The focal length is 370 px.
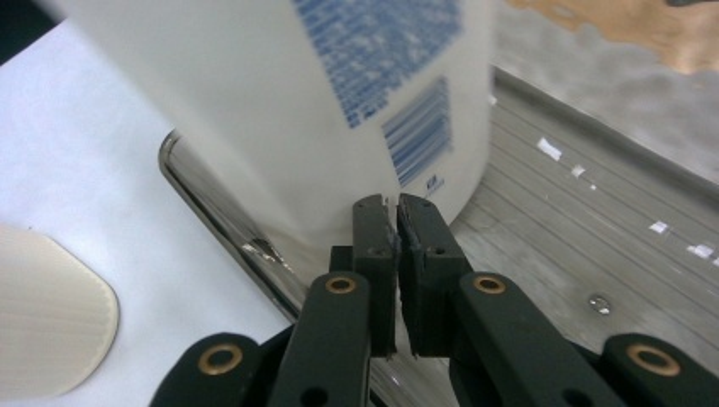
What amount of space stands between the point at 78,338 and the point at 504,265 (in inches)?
7.18

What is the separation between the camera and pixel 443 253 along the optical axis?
7.9 cm

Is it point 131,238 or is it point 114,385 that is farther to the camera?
point 131,238

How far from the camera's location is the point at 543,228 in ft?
0.518

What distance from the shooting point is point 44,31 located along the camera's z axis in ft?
0.961

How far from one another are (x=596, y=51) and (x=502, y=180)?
6.3 centimetres

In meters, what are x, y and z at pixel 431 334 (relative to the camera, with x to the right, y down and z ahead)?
(0.016, 0.028, 0.078)

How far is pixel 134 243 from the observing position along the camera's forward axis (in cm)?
19.0

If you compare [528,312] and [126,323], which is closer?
[528,312]

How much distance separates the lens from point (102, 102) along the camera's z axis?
0.240 m

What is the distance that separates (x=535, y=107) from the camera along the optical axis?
18.2 centimetres

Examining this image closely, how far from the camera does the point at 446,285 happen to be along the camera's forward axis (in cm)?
7.8

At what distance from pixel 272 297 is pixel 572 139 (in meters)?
0.157

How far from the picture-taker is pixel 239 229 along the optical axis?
0.596 feet

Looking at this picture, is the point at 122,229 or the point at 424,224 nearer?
the point at 424,224

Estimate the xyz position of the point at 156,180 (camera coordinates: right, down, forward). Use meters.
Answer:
(-0.112, -0.013, 0.205)

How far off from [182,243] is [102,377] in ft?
0.221
